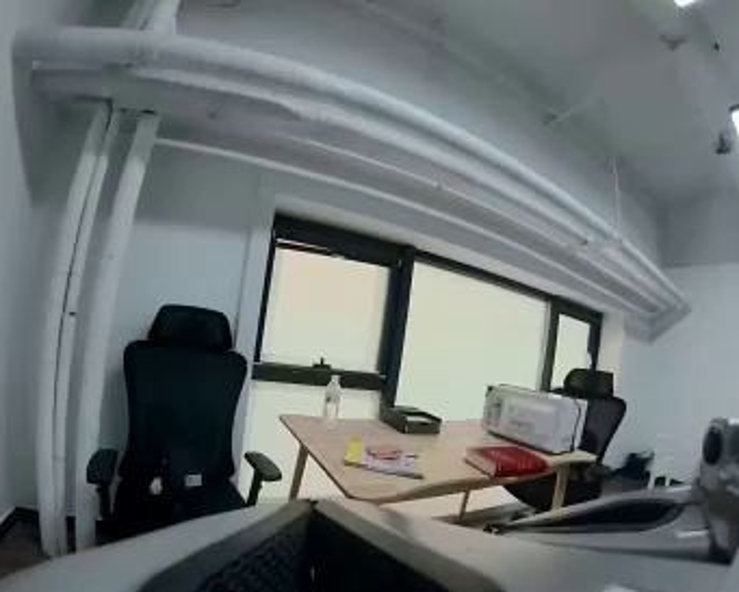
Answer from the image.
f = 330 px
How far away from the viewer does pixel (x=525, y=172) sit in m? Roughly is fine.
1.6

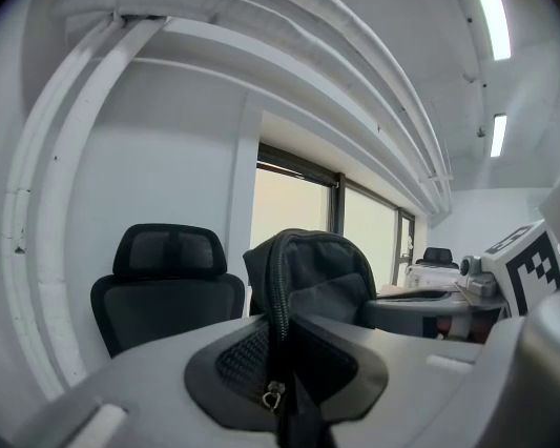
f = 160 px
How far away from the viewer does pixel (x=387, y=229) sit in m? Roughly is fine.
2.1

